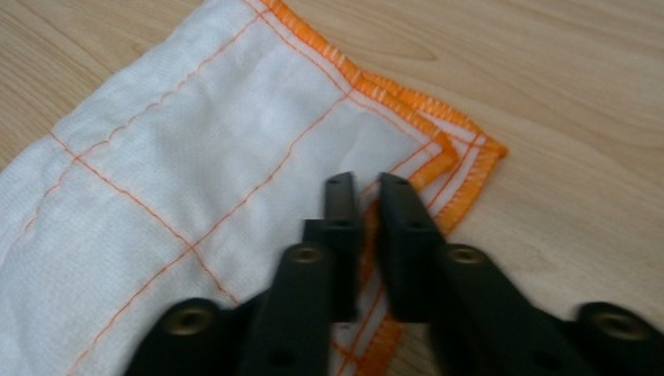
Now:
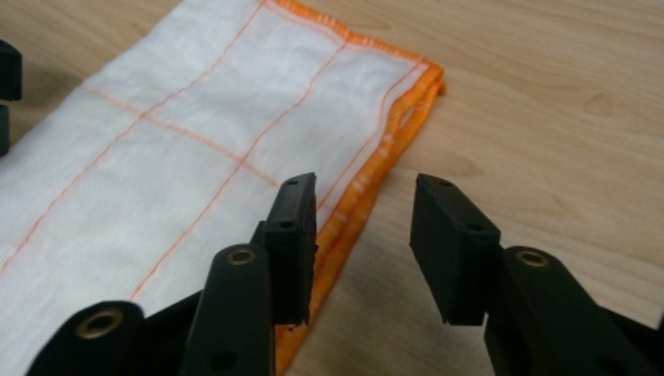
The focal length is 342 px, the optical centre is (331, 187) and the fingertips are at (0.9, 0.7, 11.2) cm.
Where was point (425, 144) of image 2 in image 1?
[480, 223]
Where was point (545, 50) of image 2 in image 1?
[635, 97]
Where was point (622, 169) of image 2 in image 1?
out of view
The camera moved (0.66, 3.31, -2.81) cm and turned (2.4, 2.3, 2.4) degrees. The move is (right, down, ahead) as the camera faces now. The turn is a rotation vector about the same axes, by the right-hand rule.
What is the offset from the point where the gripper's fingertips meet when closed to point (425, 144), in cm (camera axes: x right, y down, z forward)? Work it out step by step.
Same point in image 1: (480, 223)
Lens distortion: small
Corrected for the turn = (480, 223) rotated by (-2.4, -2.3, -2.4) degrees = (466, 231)
Parallax in y = 231 - 144 = 87 px
Pixels from centre = 231 - 187 = 44 px
Depth = (focal length × move down - pixels from centre × move ahead) / parallax = (342 × 3.31 - 44 × (-2.81)) / 87 = (1132.02 - (-123.64)) / 87 = 1255.66 / 87 = 14.4 cm
Right of the camera = (x - centre x) × depth / focal length = (425 - 331) × 14.4 / 342 = 4.0 cm
Down from the camera = (y - centre y) × depth / focal length = (144 - 187) × 14.4 / 342 = -1.8 cm
Offset = (right, down, depth) - fingertips = (4.0, -1.8, 14.4) - (0.9, 0.7, 11.2) = (3.1, -2.5, 3.2) cm
Between the fingers? no
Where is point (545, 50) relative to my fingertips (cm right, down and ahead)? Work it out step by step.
Same point in image 1: (635, 97)
Lens distortion: small
Corrected for the turn = (635, 97) rotated by (-2.4, -2.3, -2.4) degrees = (605, 103)
Parallax in x = 605 - 545 = 60 px
Pixels from centre = 605 - 331 = 274 px
Depth = (focal length × move right - pixels from centre × move ahead) / parallax = (342 × 0.66 - 274 × (-2.81)) / 60 = (225.72 - (-769.94)) / 60 = 995.66 / 60 = 16.6 cm
Right of the camera = (x - centre x) × depth / focal length = (545 - 331) × 16.6 / 342 = 10.4 cm
Down from the camera = (y - centre y) × depth / focal length = (50 - 187) × 16.6 / 342 = -6.6 cm
Offset = (right, down, depth) - fingertips = (10.4, -6.6, 16.6) - (0.9, 0.7, 11.2) = (9.5, -7.3, 5.4) cm
Between the fingers? no
